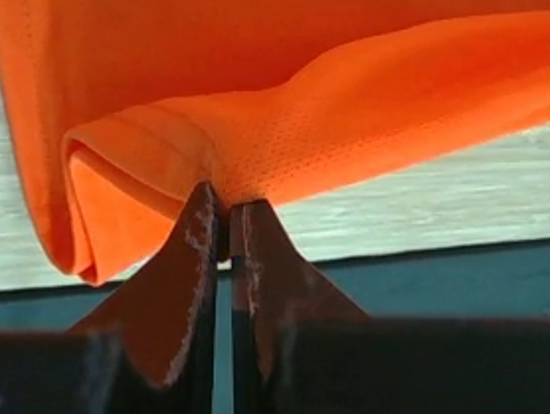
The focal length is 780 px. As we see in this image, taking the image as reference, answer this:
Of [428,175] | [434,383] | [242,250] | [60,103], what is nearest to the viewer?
[434,383]

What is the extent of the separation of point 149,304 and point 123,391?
0.05 meters

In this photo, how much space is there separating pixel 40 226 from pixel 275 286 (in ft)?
0.48

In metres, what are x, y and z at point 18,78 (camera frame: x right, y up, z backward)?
(-0.068, 0.034, -0.201)

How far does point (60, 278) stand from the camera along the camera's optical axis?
0.826 feet

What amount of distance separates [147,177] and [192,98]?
0.136 feet

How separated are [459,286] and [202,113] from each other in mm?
203

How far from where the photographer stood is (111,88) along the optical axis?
8.47 inches

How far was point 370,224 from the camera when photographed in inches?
12.15

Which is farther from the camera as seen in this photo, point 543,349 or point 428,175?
point 428,175

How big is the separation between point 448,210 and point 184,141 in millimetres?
177

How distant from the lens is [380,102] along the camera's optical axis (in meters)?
0.22

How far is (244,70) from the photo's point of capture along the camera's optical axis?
23.3 cm

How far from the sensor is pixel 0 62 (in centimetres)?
19.6

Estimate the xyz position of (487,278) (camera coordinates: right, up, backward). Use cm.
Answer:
(9.7, -3.2, -36.6)

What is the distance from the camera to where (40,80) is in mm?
204

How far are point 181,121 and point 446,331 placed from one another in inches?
6.09

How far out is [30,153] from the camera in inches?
8.44

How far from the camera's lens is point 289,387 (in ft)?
0.14

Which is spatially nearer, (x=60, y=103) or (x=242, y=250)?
(x=242, y=250)

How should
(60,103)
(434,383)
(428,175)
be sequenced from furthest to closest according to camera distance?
(428,175) → (60,103) → (434,383)

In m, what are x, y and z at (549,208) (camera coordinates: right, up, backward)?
(0.125, 0.000, -0.361)
